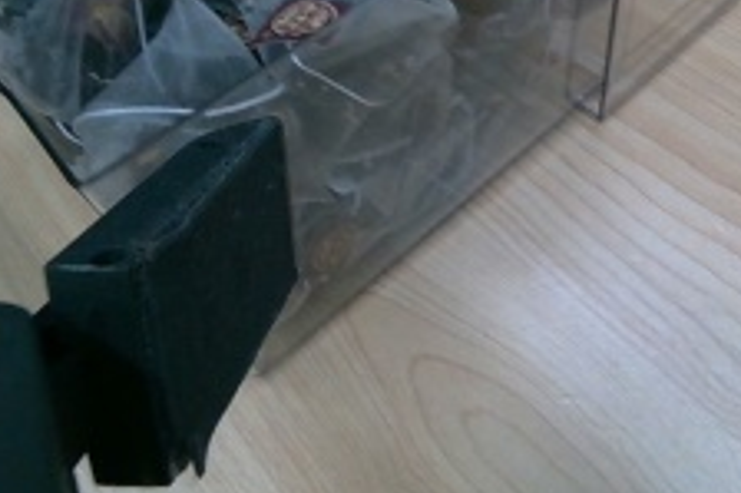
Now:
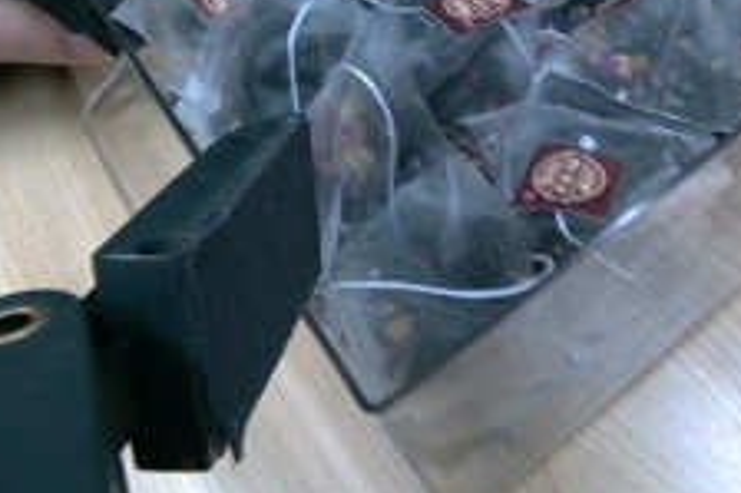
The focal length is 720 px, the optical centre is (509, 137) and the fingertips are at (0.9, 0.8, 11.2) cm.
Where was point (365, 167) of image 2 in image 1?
[118, 23]
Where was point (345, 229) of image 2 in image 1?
[102, 82]
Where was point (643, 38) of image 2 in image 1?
out of view
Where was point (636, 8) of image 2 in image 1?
out of view
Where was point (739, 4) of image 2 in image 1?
out of view
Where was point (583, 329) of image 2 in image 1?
[341, 162]
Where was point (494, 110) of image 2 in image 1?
out of view
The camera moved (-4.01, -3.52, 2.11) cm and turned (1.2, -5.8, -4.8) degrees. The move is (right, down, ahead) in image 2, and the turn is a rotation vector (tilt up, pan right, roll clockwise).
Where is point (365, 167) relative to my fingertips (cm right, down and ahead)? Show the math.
In image 1: (118, 23)
Lens distortion: small
With the camera's turn undone = (118, 23) rotated by (-1.2, 5.8, 4.8) degrees = (218, 16)
Parallax in y = 16 - 167 = -151 px
Pixels from centre = 16 - 137 = -121 px
Depth = (focal length * move down - pixels from centre * move ahead) / parallax = (720 * (-3.52) - (-121) * 2.11) / (-151) = (-2534.4 - (-255.31)) / (-151) = -2279.09 / (-151) = 15.1 cm
Right of the camera = (x - centre x) * depth / focal length = (365 - 509) * 15.1 / 720 = -3.0 cm
Down from the camera = (y - centre y) * depth / focal length = (167 - 137) * 15.1 / 720 = 0.6 cm
From the fingertips = (right, down, depth) - fingertips = (-3.0, 0.6, 15.1) - (0.9, 0.8, 11.2) = (-3.9, -0.2, 3.9) cm
If I closed now, would that point be between the fingertips? no
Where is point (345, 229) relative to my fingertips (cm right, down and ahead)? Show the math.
In image 1: (102, 82)
Lens distortion: small
With the camera's turn undone = (102, 82) rotated by (-1.2, 5.8, 4.8) degrees = (199, 70)
Parallax in y = 70 - 229 = -159 px
Pixels from centre = 70 - 137 = -67 px
Depth = (focal length * move down - pixels from centre * move ahead) / parallax = (720 * (-3.52) - (-67) * 2.11) / (-159) = (-2534.4 - (-141.37)) / (-159) = -2393.03 / (-159) = 15.1 cm
Right of the camera = (x - centre x) * depth / focal length = (345 - 509) * 15.1 / 720 = -3.4 cm
Down from the camera = (y - centre y) * depth / focal length = (229 - 137) * 15.1 / 720 = 1.9 cm
From the fingertips = (right, down, depth) - fingertips = (-3.4, 1.9, 15.1) - (0.9, 0.8, 11.2) = (-4.3, 1.1, 3.9) cm
If I closed now, would that point be between the fingertips? no
